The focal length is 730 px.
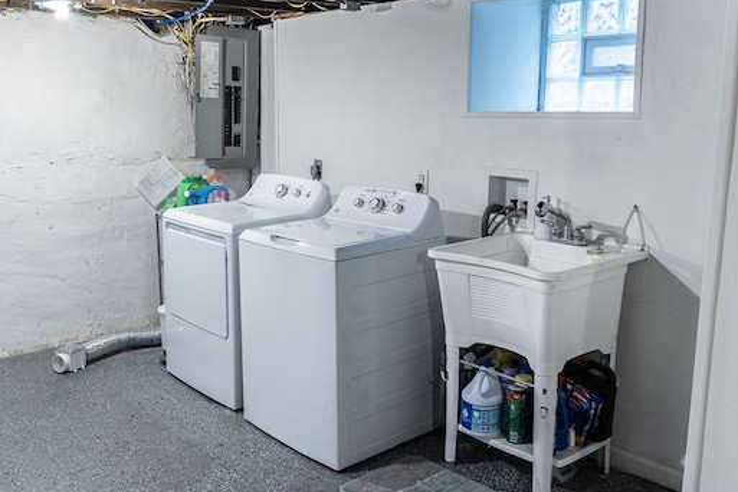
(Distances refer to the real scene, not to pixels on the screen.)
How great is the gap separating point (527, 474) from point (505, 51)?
182 cm

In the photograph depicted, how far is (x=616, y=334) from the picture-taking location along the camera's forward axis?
2.81 metres

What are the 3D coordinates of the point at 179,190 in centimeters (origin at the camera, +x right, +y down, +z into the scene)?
(-107, -31, 409)

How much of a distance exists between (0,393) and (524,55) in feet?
9.78

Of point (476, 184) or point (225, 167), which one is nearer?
point (476, 184)

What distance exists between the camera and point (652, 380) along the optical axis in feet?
9.22

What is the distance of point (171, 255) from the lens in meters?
3.66

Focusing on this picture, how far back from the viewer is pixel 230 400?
339 cm

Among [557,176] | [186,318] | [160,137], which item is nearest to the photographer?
[557,176]

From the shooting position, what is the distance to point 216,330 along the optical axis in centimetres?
339

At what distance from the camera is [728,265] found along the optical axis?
53.9 inches

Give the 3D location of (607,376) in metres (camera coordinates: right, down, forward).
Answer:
(0.89, 0.49, 2.76)

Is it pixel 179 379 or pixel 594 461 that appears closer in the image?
pixel 594 461

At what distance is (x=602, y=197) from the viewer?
9.39ft

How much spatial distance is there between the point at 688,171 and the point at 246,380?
6.50ft

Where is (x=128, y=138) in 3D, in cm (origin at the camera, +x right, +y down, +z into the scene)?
(-142, -63, 430)

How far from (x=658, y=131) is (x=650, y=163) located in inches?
4.5

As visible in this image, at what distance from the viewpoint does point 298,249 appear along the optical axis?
9.45 feet

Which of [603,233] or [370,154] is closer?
[603,233]

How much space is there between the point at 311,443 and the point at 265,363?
0.41 meters

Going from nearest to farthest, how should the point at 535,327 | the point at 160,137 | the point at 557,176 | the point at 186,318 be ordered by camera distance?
the point at 535,327, the point at 557,176, the point at 186,318, the point at 160,137

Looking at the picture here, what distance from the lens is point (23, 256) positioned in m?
3.99

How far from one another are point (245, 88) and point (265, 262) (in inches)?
70.5
